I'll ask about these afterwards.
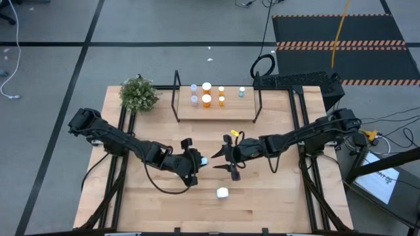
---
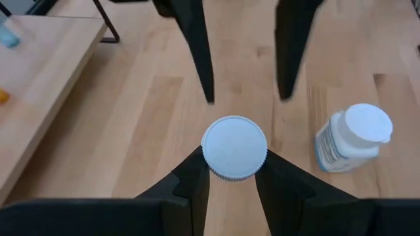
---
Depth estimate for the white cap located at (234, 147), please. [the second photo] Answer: 8 cm
